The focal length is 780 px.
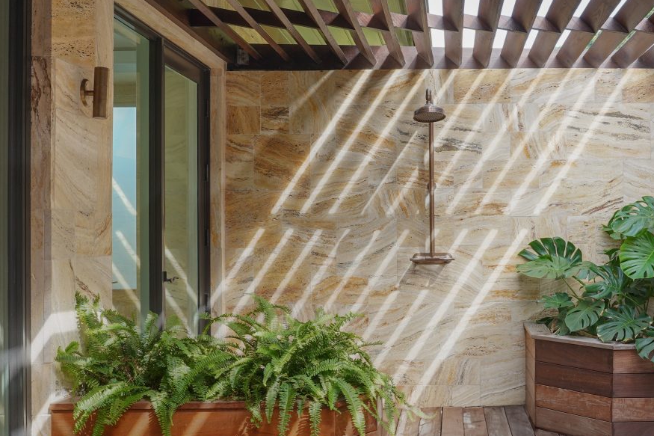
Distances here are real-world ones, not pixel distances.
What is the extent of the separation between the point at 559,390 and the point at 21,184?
2.91m

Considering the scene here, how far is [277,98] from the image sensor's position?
5.27m

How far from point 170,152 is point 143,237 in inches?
22.7

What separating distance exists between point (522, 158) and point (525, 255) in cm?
65

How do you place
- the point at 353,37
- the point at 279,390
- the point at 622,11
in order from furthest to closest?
the point at 353,37 > the point at 622,11 > the point at 279,390

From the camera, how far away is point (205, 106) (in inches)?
202

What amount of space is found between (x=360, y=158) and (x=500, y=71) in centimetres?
108

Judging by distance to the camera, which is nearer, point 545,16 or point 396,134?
point 545,16

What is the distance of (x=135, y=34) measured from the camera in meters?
4.01

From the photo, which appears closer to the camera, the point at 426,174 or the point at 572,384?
the point at 572,384

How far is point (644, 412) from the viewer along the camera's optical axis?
3.92 metres

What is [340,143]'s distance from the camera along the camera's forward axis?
17.1 feet

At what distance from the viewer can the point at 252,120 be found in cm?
530

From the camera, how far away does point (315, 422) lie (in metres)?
2.77

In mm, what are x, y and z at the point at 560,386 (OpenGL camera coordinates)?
(1324, -957, -4263)

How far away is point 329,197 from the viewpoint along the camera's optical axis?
5207mm

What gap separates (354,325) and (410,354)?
416mm

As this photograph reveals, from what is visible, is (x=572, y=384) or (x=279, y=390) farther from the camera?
(x=572, y=384)

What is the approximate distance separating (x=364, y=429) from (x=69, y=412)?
1.05 meters

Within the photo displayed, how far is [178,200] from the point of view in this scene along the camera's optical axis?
468 cm

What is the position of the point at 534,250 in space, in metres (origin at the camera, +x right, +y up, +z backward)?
(1.30, -0.21, -4.77)

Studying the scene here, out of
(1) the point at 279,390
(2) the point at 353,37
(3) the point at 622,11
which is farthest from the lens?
(2) the point at 353,37

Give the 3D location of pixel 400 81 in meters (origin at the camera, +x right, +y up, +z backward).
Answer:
(0.49, 0.89, -5.15)
